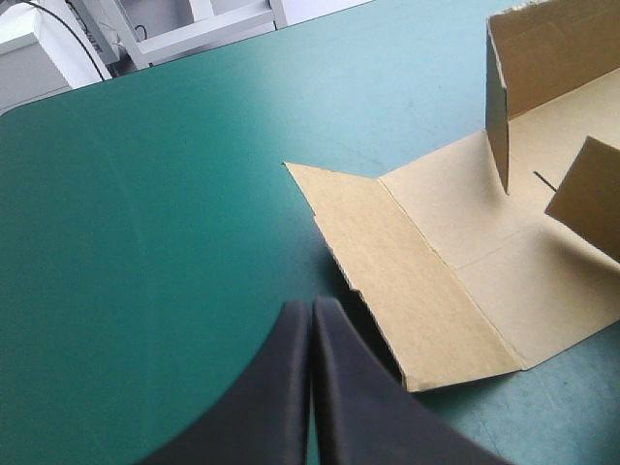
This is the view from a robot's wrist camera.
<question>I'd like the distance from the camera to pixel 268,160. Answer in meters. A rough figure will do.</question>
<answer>The depth is 0.42 m.</answer>
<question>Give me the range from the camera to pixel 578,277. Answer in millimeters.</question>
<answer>Looks like 307 mm.</answer>
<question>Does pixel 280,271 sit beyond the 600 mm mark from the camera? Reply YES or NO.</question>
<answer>NO.</answer>
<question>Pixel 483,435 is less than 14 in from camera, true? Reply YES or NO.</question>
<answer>YES.</answer>
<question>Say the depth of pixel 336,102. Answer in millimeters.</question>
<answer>Pixel 336,102 sits about 458 mm away.</answer>
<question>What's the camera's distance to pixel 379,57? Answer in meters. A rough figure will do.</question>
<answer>Roughly 0.49 m from the viewpoint.</answer>
